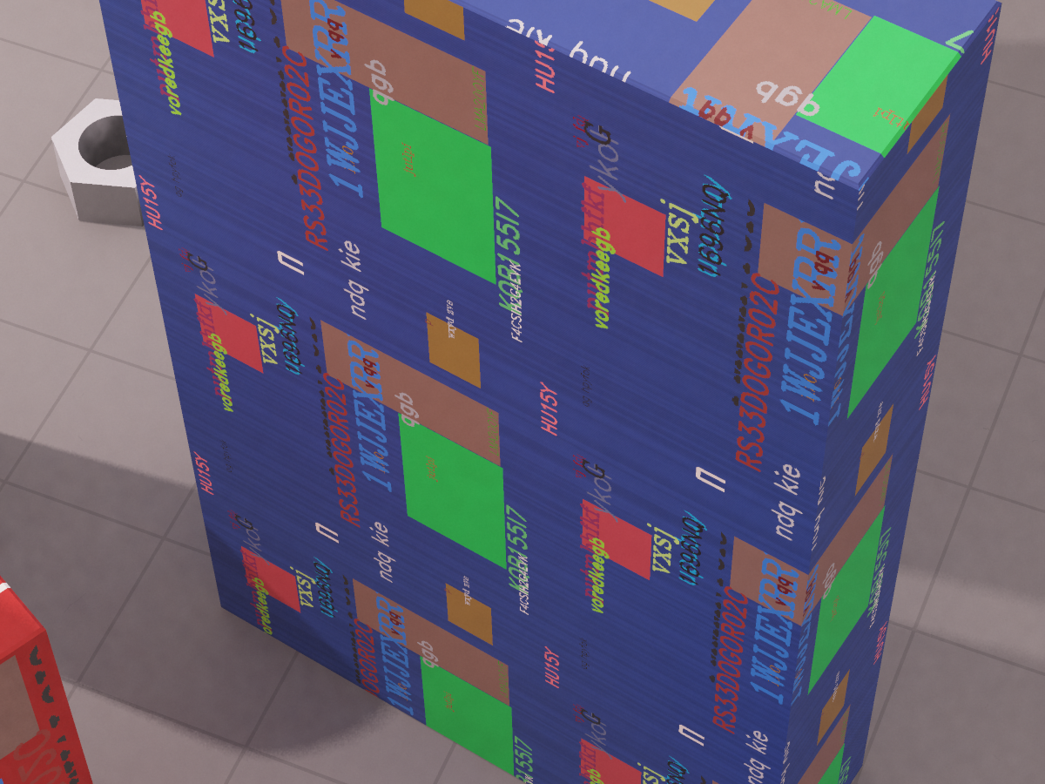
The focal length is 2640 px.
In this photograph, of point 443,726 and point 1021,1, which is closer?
point 443,726

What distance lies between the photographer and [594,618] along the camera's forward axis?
677 millimetres

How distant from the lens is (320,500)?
2.360 feet

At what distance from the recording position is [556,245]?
0.57m

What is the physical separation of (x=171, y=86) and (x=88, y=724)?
0.823 ft

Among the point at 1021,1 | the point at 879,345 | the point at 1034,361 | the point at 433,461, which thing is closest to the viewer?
the point at 879,345

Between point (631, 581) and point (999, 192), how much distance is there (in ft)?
1.02

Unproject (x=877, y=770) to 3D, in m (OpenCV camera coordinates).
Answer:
(0.104, 0.111, 0.775)

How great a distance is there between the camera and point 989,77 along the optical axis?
940 mm

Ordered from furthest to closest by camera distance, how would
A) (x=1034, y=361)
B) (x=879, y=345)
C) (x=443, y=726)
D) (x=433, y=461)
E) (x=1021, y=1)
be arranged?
(x=1021, y=1) → (x=1034, y=361) → (x=443, y=726) → (x=433, y=461) → (x=879, y=345)

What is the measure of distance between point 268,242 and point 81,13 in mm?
359

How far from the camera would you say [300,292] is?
2.112 ft

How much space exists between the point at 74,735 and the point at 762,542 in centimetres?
17.1

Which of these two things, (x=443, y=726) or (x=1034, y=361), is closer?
(x=443, y=726)

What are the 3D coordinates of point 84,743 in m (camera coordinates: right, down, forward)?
(-0.130, 0.104, 0.785)

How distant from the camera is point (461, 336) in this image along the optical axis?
61.5 centimetres

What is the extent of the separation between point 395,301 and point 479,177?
6.5 cm

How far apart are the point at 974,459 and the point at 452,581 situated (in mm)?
212

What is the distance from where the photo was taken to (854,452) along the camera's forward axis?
1.927 feet

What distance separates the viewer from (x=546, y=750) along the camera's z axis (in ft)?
2.46

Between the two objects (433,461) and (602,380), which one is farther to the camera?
(433,461)

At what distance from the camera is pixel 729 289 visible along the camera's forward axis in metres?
0.54

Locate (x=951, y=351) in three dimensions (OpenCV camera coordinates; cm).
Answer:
(14.1, -1.3, 86.7)
